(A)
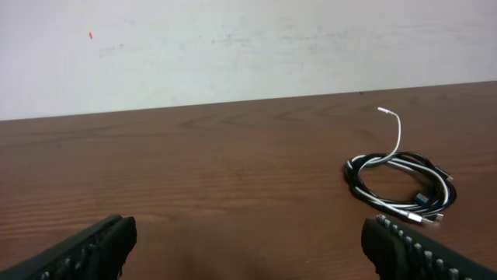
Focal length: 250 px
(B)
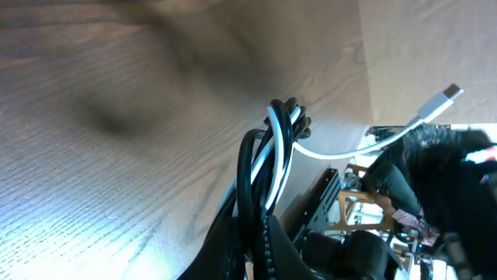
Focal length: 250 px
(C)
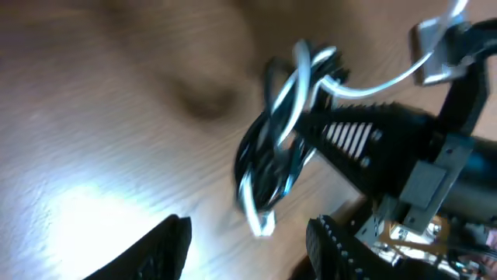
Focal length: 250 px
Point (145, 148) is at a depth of 21.1 centimeters.
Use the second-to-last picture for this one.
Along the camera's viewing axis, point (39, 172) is 19.2 centimeters out.
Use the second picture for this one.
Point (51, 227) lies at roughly 19.9 centimeters from the camera.
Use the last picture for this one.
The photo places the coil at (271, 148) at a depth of 17.6 centimeters.
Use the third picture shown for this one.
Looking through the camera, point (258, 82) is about 27.2 centimeters away.
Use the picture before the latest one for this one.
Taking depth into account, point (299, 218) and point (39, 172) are 42.0 centimeters apart.
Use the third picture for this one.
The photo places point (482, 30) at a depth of 13.9 centimeters.
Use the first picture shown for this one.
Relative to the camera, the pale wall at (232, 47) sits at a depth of 53.7 centimeters.
